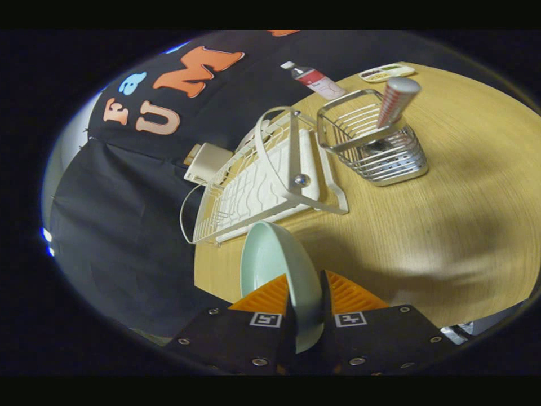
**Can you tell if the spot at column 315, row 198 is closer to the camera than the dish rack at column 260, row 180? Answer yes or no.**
yes

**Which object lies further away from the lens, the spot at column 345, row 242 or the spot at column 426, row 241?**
spot at column 345, row 242

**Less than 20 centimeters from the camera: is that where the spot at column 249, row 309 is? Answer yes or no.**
yes

